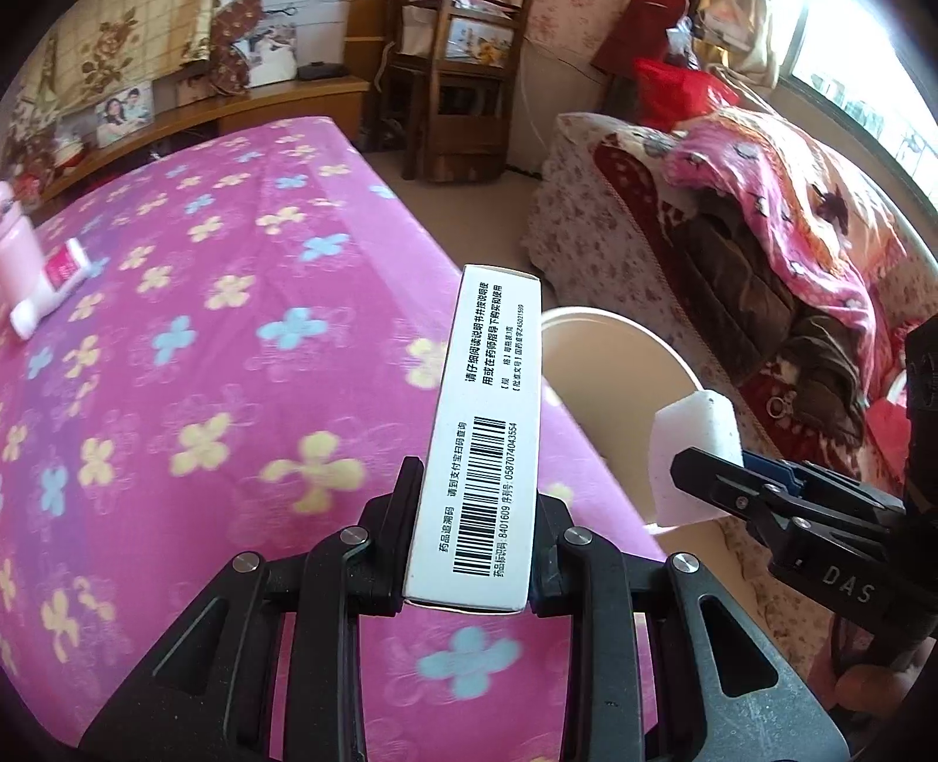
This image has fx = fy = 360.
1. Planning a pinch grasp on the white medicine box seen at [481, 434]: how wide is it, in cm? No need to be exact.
About 3 cm.
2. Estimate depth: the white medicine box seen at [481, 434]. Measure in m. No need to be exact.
About 0.09 m.
